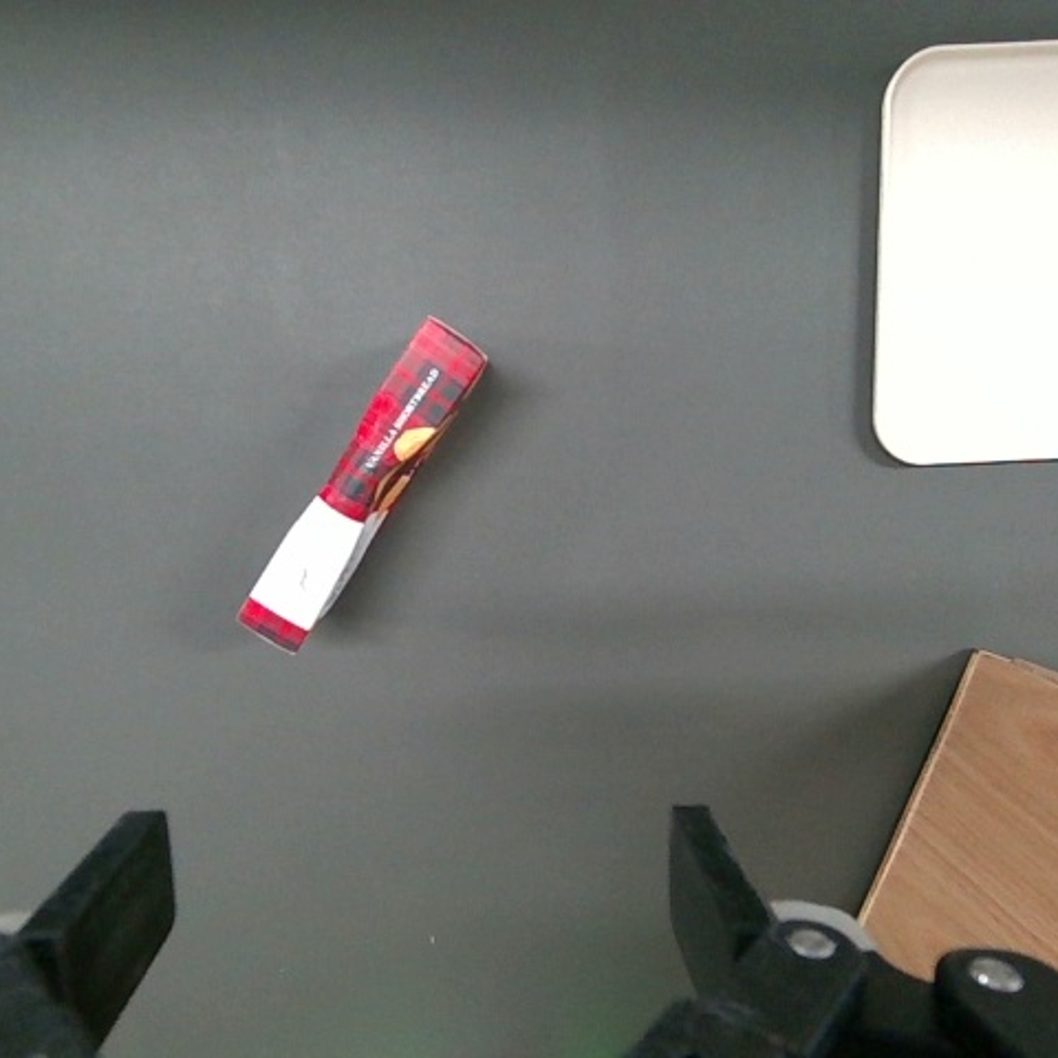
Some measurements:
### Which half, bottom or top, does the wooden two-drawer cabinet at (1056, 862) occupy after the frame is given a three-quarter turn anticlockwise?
Bottom

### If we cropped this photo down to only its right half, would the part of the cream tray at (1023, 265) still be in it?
Yes

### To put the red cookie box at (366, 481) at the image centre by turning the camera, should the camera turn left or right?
Left

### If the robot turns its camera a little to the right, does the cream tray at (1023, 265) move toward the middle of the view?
Yes

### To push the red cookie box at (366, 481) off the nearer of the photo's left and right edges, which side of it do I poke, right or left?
Right

